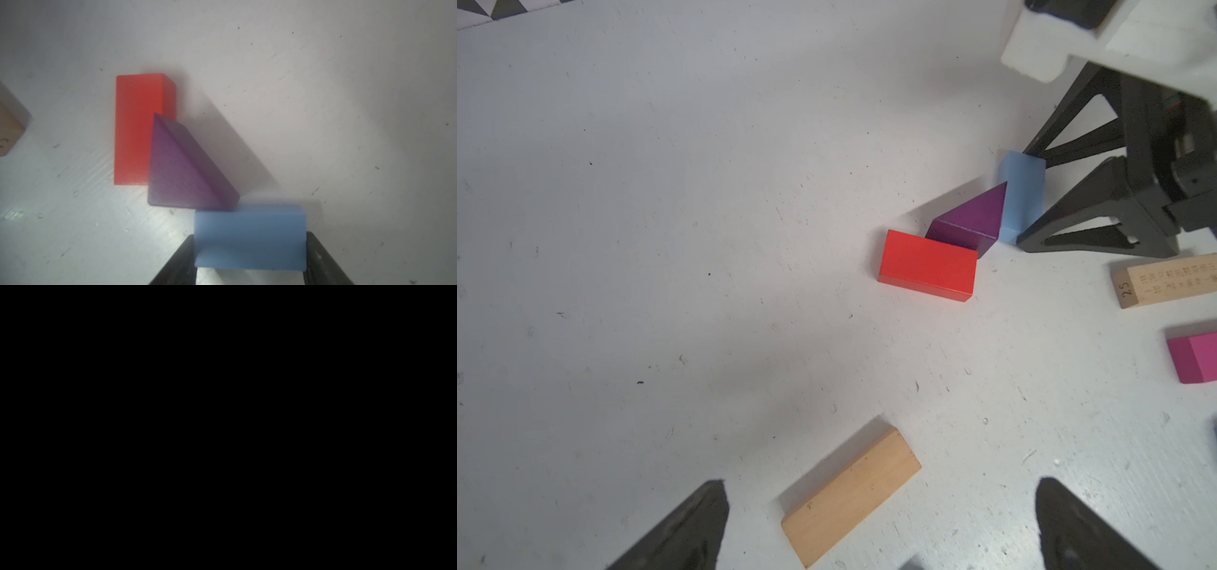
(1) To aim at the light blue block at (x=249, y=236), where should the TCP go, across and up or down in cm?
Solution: right: 0.4cm, up: 1.4cm
